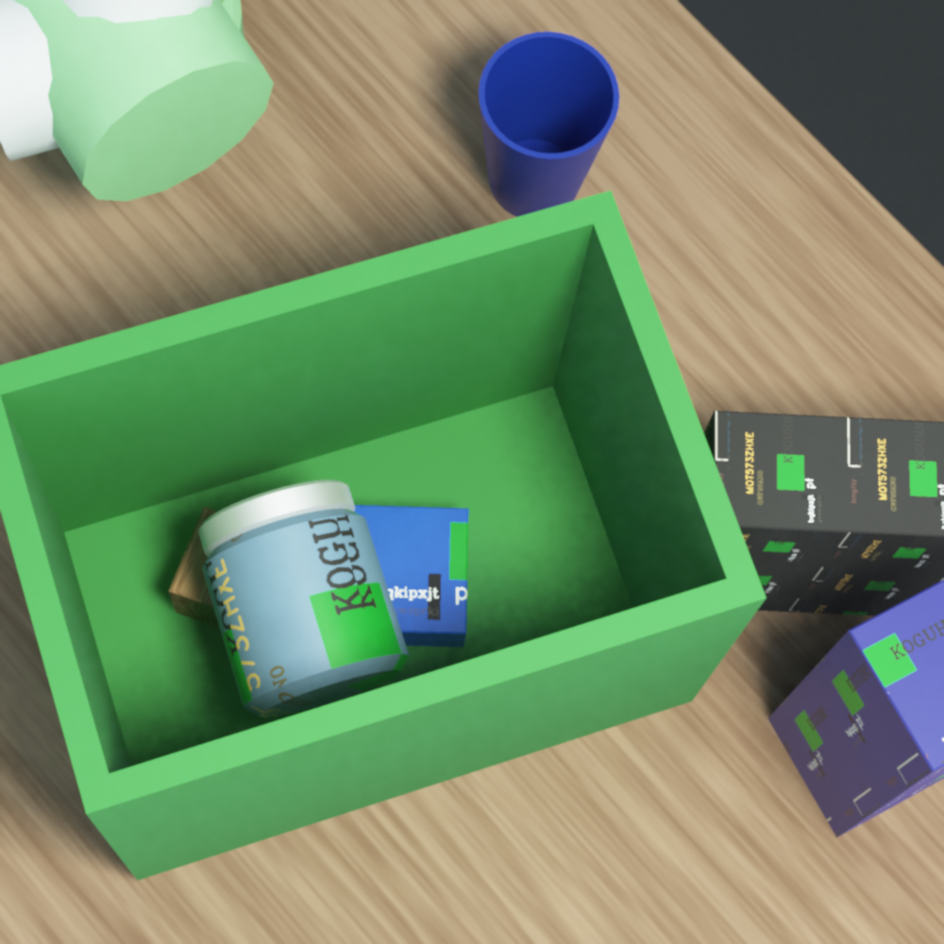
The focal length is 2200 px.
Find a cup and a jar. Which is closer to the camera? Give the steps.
Cup: at (544, 115), depth ~ 121.9 cm
Jar: at (300, 598), depth ~ 102.5 cm
Compare the depths: 102.5 < 121.9
Closer to the camera: jar
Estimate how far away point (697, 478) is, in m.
0.958
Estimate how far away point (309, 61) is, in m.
1.254
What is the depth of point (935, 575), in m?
1.089
